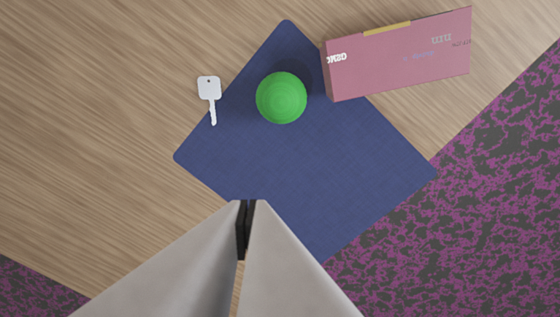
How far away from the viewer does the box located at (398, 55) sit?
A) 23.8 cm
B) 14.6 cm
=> A
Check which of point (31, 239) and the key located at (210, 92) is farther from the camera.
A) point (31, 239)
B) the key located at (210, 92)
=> A
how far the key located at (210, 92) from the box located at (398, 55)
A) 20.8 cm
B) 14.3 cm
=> A
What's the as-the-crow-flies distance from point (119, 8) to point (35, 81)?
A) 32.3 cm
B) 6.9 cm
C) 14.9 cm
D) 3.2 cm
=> C
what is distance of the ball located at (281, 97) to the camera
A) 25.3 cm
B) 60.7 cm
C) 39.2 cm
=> A
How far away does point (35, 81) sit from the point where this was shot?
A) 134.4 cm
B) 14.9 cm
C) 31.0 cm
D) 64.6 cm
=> C
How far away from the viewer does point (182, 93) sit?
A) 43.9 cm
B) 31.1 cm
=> B
